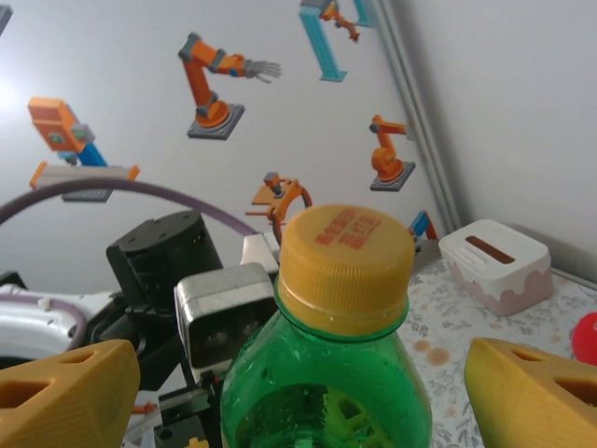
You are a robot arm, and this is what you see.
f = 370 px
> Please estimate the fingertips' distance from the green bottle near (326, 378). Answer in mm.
13 millimeters
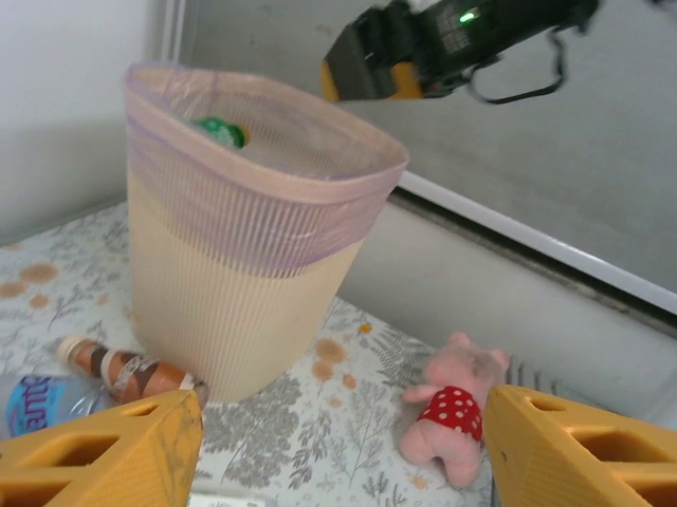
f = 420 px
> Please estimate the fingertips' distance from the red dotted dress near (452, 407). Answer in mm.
444 millimeters
